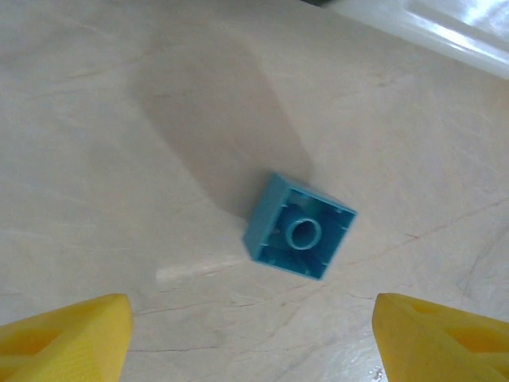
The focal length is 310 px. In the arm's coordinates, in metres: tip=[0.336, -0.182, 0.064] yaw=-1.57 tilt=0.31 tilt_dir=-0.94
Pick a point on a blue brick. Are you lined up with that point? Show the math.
Blue brick: pixel (300, 237)
Where the gripper would land: (225, 245)
Offset right in the image ≈ 0.027 m
Offset up in the image ≈ 0.008 m
Image right, in the arm's axes = (cos(yaw), sin(yaw)) = (cos(-1.57), sin(-1.57)) = (0.001, -1.000)
Image up, in the arm's axes = (-sin(yaw), cos(yaw)) = (1.000, 0.001)
Move = offset right × image right + offset up × image up = 0.027 × (0.001, -1.000) + 0.008 × (1.000, 0.001) = (0.008, -0.027) m
Goal = tip + move = (0.336, -0.182) + (0.008, -0.027) = (0.344, -0.209) m
Distance to move = √(0.008² + (-0.027)²) = 0.028 m
Lined up (within 0.02 m)? 0.028 ≥ 0.02, so no
